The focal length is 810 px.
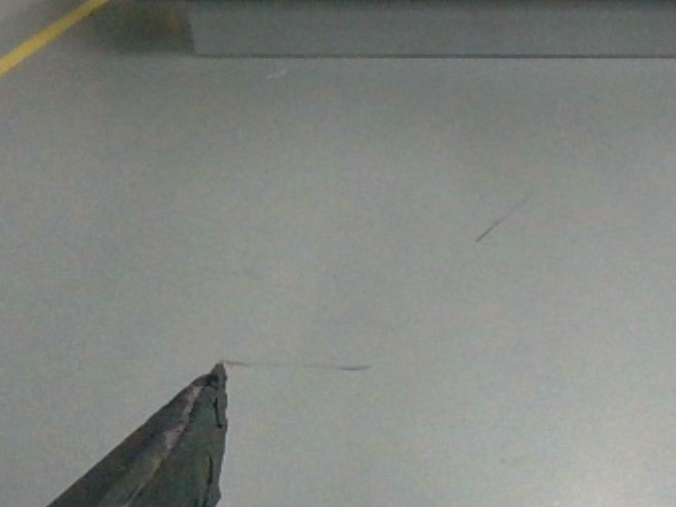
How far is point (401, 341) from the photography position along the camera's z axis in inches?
39.01

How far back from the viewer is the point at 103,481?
8.7 cm

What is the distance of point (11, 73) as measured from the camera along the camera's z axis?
1898mm

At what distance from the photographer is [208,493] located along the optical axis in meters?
0.100

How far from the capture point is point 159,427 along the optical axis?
0.094 m
